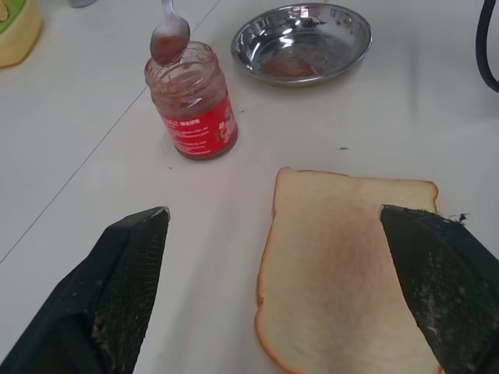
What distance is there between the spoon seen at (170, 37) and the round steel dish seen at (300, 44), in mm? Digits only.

178

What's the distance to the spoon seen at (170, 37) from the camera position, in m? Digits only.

0.203

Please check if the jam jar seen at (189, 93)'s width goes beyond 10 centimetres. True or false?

false

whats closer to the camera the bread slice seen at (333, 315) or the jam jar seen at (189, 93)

bread slice

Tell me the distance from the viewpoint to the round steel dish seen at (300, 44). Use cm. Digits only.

33.3

